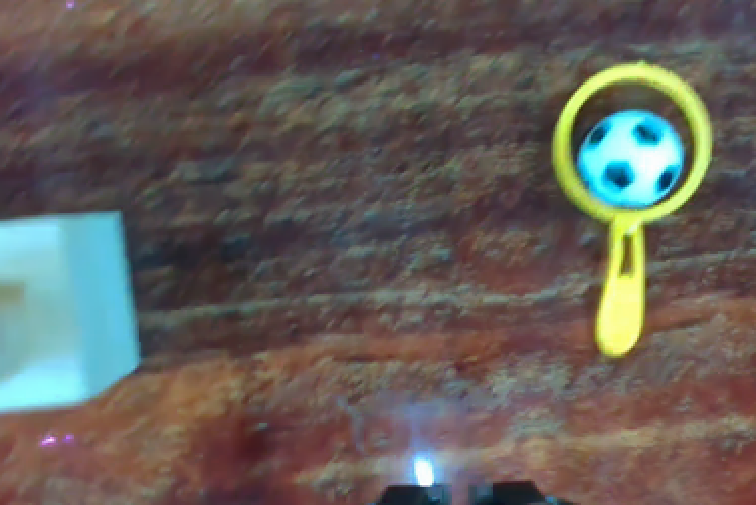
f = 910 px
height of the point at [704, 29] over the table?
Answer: 0 mm.
